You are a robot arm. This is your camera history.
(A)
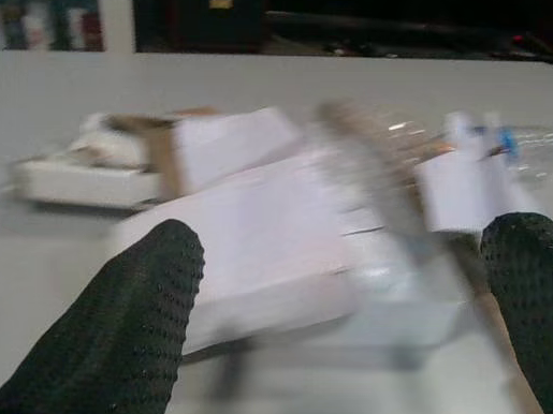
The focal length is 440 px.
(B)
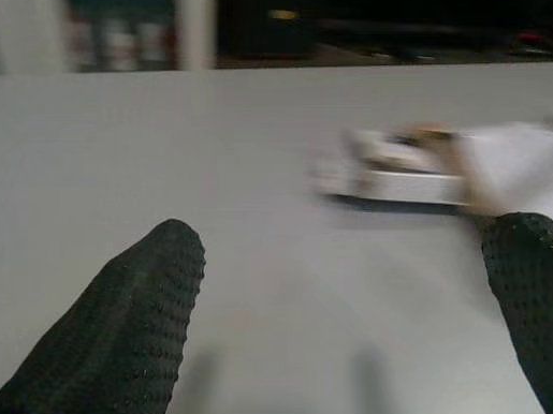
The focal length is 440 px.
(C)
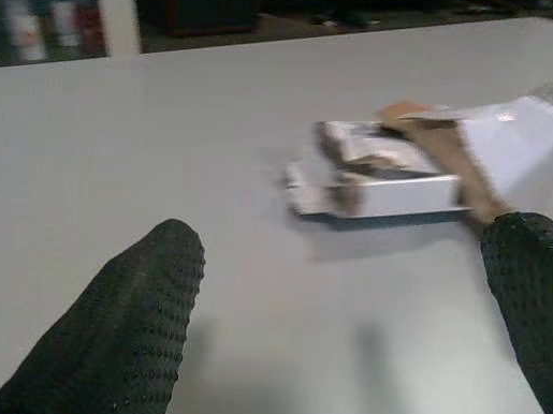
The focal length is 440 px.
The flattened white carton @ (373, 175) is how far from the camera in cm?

26.0 centimeters.

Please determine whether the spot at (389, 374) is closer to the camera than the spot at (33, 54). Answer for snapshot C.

Yes.

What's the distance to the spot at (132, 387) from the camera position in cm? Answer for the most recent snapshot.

6.6 centimeters.

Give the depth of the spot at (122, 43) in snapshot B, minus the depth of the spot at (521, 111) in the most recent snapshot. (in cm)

69.3 centimeters.

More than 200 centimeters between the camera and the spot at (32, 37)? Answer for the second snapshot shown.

No.

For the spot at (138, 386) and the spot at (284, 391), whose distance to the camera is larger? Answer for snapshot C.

The spot at (284, 391).

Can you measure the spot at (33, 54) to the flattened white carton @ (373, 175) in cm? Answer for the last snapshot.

88.2 centimeters.

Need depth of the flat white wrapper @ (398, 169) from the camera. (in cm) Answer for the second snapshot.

30.7 centimeters.

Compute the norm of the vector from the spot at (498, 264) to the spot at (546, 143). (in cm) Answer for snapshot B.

27.5 centimeters.

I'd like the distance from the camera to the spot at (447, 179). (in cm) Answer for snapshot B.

29.9 centimeters.

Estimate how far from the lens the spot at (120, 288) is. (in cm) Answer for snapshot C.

7.1 centimeters.

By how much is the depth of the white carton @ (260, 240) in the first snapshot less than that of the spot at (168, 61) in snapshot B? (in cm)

84.6 centimeters.

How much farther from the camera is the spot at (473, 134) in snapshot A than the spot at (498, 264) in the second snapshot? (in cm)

13.9 centimeters.

